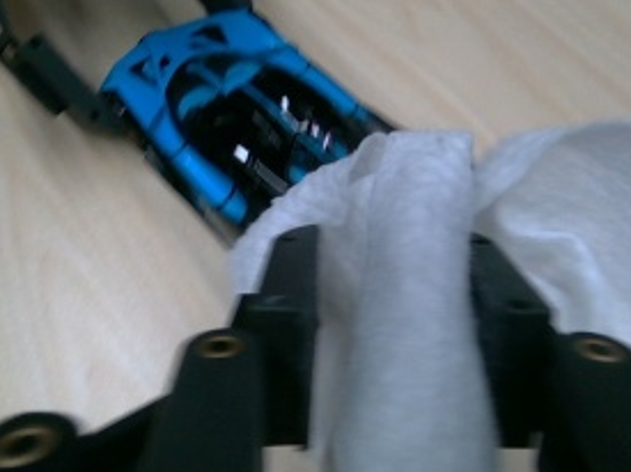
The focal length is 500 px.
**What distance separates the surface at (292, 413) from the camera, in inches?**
2.9 in

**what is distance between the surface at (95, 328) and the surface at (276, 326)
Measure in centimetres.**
10.6 cm

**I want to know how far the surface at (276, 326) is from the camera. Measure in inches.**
2.9 in

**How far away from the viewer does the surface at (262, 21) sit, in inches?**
7.4 in

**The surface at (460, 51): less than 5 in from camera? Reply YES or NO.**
NO

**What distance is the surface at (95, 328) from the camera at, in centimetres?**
15.7 cm

